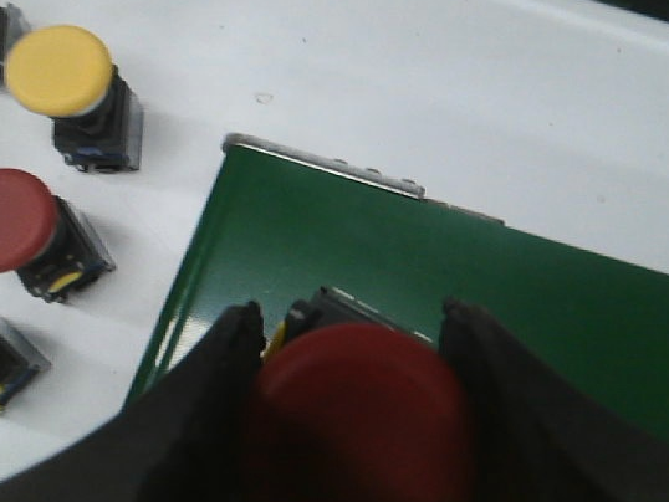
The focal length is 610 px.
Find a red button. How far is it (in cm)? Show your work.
Position in the image: (4, 210)
Endpoints: (3, 169), (3, 271)
Span in pixels = 271 - 169 = 102 px
True span ≈ 3.6 cm
Distance = focal length · true span / span in pixels = 610 · 3.6 / 102 = 21.5 cm
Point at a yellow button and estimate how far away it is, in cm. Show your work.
Position in the image: (59, 67)
Endpoints: (59, 26), (59, 116)
Span in pixels = 116 - 26 = 90 px
True span ≈ 3.5 cm
Distance = focal length · true span / span in pixels = 610 · 3.5 / 90 = 23.7 cm
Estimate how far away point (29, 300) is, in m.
0.277
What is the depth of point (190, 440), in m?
0.079
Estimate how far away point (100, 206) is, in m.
0.290
